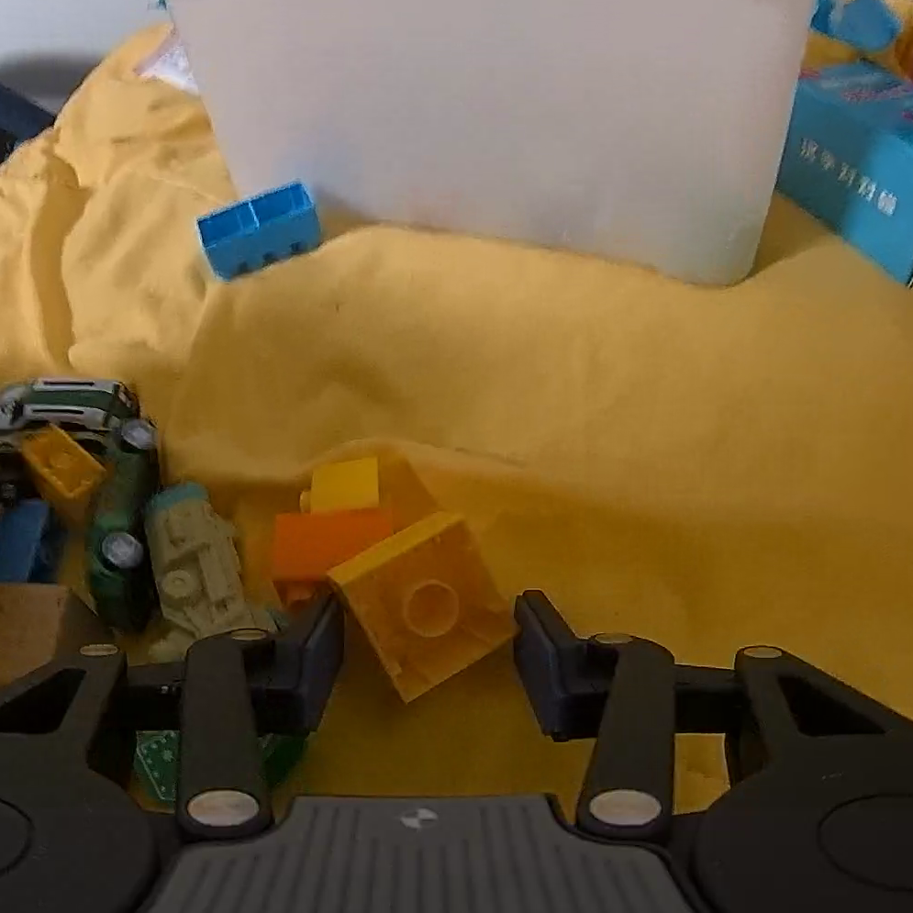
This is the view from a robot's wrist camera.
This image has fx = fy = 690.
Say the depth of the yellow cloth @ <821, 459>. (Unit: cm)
~18.2 cm
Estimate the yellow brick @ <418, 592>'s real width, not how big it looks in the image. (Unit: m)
~0.027 m
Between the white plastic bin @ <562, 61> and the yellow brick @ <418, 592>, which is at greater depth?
The white plastic bin
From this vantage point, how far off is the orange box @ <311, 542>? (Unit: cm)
~16.9 cm
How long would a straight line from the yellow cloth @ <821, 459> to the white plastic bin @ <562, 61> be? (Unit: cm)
~14.8 cm
